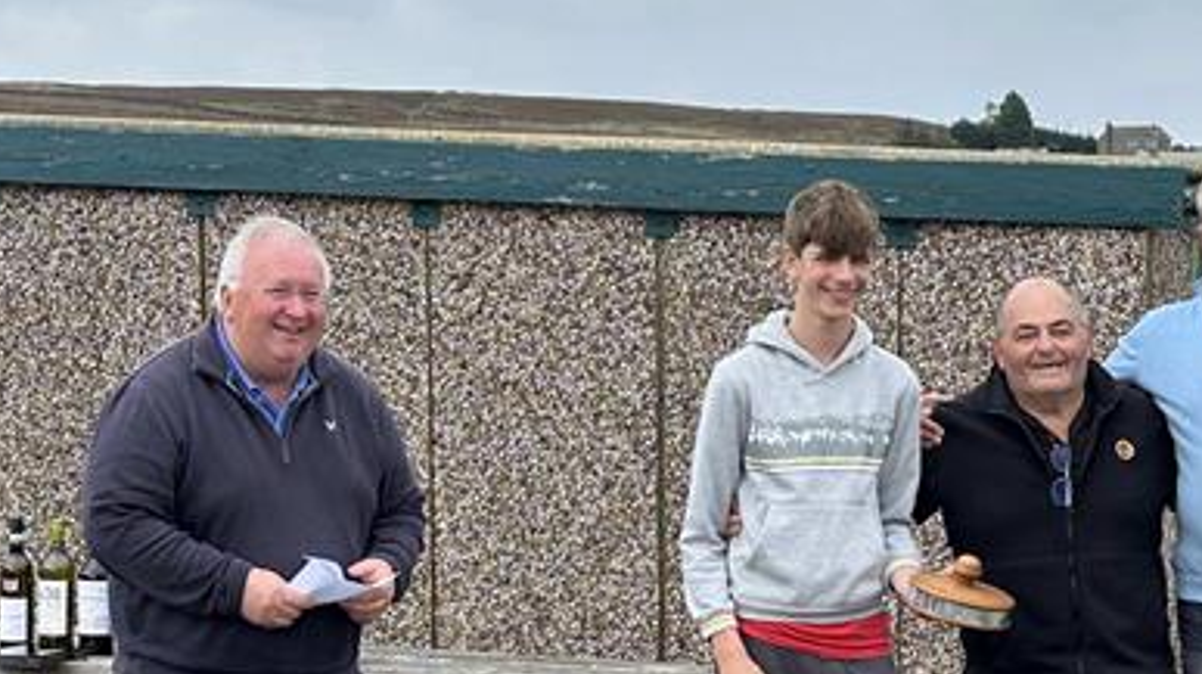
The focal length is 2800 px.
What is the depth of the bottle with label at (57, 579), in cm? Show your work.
Opposite edges: (54, 519), (54, 653)
Real span ≈ 33.2 cm
Apparent span = 653 - 519 = 134 px
Depth = focal length * real span / apparent span = 2800 * 33.2 / 134 = 693.7 cm
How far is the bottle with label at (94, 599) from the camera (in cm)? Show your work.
Opposite edges: (87, 557), (93, 655)
Real span ≈ 24.3 cm
Apparent span = sqrt((93 - 87)^2 + (655 - 557)^2) = 98 px
Depth = focal length * real span / apparent span = 2800 * 24.3 / 98 = 694.3 cm
